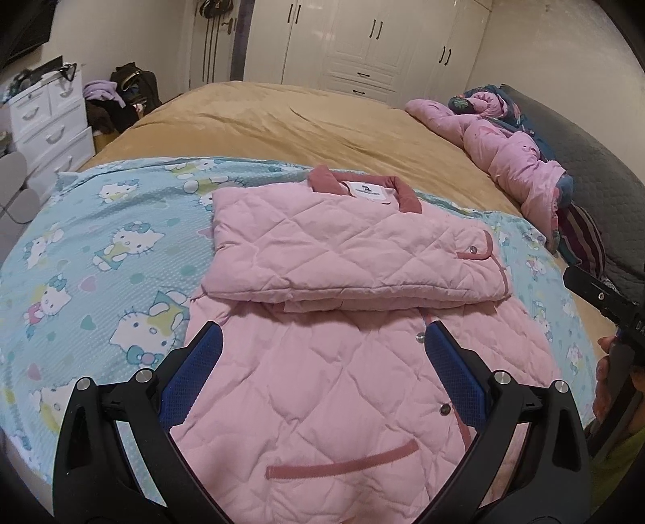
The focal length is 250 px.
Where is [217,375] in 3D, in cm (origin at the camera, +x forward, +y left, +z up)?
(19.6, 9.7, -11.0)

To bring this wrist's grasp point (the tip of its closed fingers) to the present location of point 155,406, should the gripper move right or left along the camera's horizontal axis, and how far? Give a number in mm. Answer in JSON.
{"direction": "left", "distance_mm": 51}

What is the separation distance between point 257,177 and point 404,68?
2521 mm

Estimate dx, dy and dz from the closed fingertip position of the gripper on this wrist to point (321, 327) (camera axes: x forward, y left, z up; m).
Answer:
(0.136, 0.001, -0.043)

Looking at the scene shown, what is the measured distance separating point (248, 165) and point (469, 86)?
294.4 centimetres

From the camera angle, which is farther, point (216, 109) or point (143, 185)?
point (216, 109)

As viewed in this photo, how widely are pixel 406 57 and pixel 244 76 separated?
1.669 m

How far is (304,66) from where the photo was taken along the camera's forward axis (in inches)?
75.66

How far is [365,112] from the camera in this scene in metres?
1.136

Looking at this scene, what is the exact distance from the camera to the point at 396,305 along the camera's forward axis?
0.298m

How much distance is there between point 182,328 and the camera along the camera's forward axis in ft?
0.800

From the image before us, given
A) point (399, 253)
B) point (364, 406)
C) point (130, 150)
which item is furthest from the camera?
point (130, 150)

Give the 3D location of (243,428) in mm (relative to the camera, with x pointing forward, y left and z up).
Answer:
(167, 67, -147)

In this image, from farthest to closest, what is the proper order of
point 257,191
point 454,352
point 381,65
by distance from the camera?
point 381,65, point 257,191, point 454,352

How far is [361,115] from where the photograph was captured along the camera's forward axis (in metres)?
1.073

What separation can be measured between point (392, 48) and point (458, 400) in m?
2.807

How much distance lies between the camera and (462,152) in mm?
1107

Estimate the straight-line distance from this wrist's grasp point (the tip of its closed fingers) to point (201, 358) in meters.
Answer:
0.066

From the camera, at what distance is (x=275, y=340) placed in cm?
24.4

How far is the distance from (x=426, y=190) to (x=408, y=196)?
0.166 meters

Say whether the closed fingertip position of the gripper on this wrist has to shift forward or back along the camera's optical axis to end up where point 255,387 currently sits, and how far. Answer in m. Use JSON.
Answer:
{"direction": "forward", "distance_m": 0.071}

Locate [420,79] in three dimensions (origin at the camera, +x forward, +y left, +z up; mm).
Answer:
(2010, -1048, 1896)

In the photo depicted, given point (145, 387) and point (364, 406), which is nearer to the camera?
point (145, 387)

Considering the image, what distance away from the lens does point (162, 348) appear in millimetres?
221

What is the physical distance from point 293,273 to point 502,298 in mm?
333

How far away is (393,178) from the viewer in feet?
1.733

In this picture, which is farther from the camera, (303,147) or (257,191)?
(303,147)
